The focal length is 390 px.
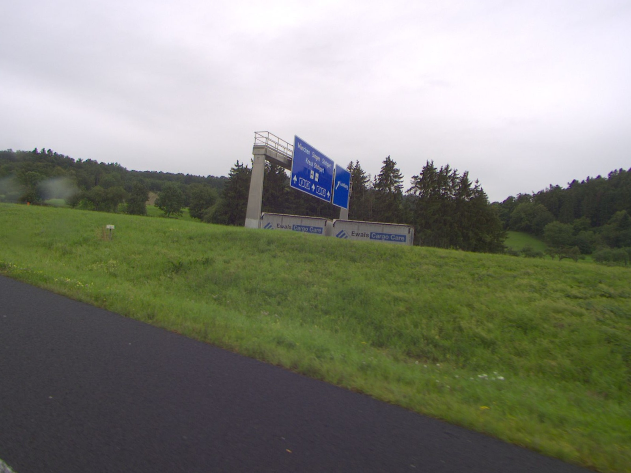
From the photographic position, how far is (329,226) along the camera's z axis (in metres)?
40.6

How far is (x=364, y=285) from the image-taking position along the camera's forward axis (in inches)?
389

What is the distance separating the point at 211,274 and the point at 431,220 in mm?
71361

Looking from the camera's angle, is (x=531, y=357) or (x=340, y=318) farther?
(x=340, y=318)

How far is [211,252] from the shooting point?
13.4 meters

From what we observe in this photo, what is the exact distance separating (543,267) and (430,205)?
67567 mm

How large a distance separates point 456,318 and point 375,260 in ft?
17.8

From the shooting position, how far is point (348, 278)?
11010mm

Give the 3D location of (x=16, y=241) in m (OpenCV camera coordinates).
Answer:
(-12.38, 0.20, 15.39)

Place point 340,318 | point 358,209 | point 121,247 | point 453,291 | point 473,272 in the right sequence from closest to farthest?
point 340,318 → point 453,291 → point 473,272 → point 121,247 → point 358,209

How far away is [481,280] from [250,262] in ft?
22.9

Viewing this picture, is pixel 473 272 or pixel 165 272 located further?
pixel 473 272

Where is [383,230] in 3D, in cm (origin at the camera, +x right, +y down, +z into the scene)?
(662, -52, 3862)

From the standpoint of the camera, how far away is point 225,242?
1552 centimetres

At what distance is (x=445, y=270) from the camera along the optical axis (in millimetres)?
12582

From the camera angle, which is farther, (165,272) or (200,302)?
(165,272)

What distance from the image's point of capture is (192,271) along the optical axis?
439 inches

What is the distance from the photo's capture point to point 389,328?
804cm

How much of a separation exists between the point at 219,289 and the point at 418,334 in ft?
16.4

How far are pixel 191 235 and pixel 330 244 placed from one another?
608 centimetres

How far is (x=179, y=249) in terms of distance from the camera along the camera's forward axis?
1444cm

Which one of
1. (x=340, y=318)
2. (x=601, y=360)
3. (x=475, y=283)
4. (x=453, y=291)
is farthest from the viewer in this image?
(x=475, y=283)

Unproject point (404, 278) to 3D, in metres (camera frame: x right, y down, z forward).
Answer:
(2.46, 1.14, 11.05)
